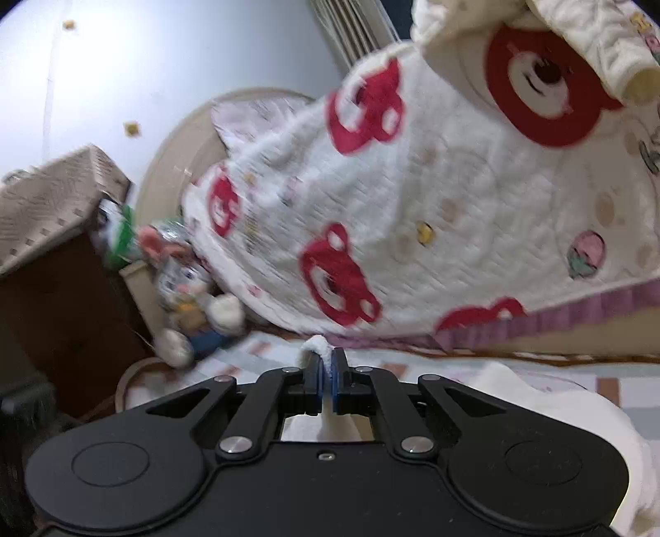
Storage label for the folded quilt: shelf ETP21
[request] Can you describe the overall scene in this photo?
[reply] A black two-sided gripper reaches toward a bed in a room with a pale wall. A white quilted cover with red bear faces and a ruffled edge is draped over the bed, with white cloth lying near the gripper. To the left are some stuffed toys and a dark brown piece of furniture with a patterned box or basket on top.
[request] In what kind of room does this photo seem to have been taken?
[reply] A bedroom
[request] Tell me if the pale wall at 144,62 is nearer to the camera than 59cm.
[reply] No.
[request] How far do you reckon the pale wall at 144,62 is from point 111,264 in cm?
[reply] A straight line from the pale wall at 144,62 to point 111,264 would be 121.5cm long.
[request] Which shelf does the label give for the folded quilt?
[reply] Shelf ETP21
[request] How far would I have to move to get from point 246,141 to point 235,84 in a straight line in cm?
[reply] The vector from point 246,141 to point 235,84 has a length of 56.6cm.
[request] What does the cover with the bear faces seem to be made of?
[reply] Quilted fabric
